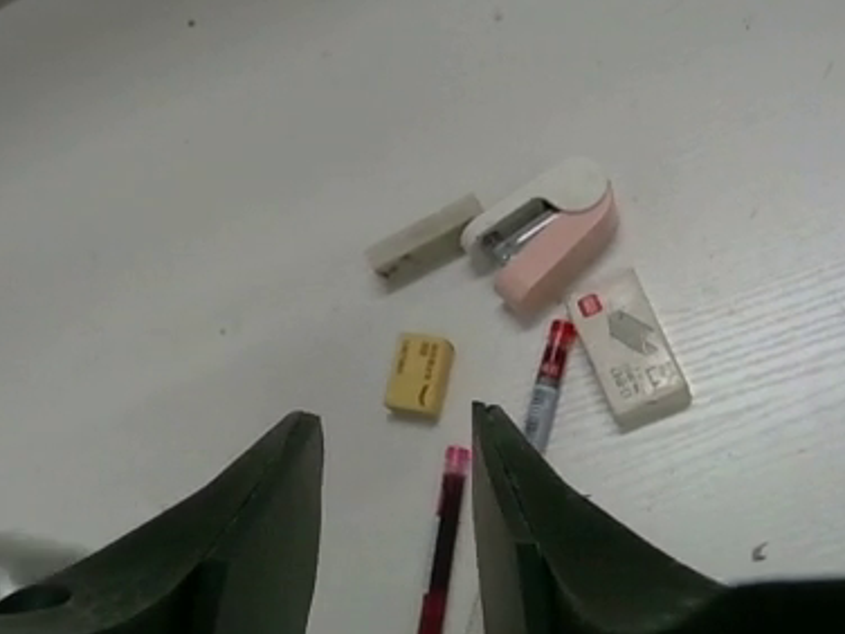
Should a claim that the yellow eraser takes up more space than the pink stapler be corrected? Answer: yes
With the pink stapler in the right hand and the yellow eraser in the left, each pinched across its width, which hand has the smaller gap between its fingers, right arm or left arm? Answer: left arm
